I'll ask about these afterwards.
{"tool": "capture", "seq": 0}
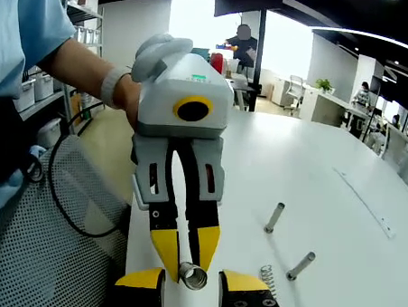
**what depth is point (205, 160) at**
17.1 centimeters

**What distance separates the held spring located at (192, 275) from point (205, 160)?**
9.7 centimeters

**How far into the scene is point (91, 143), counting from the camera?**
201.4 centimeters

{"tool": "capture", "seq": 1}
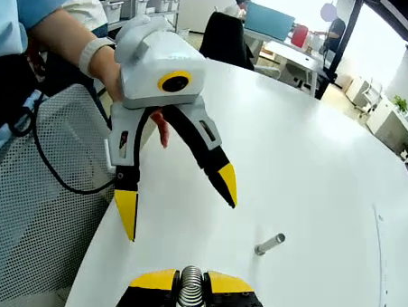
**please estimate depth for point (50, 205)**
18.0 centimeters

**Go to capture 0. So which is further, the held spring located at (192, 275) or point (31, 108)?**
point (31, 108)

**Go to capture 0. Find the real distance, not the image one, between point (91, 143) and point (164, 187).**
227.8 centimeters

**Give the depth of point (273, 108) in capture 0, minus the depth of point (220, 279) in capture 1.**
400.8 centimeters

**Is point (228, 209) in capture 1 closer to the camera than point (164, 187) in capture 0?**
no

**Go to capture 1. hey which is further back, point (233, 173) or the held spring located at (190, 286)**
point (233, 173)

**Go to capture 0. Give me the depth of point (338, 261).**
23.2 centimeters

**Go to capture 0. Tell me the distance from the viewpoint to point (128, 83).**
20.4 centimeters

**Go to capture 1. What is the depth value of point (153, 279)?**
7.8 centimeters

